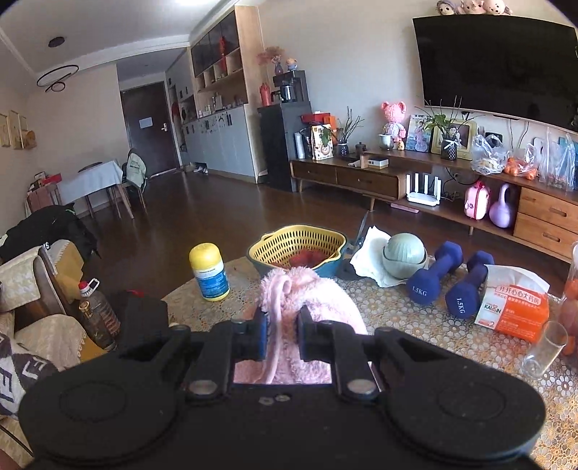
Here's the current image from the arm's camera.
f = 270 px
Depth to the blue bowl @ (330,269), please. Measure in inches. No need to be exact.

20 in.

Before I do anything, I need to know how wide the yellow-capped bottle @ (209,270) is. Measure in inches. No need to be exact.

2 in.

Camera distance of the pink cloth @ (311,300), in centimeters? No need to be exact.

13 cm.

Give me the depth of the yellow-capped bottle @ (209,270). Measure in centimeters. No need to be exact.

49 cm.

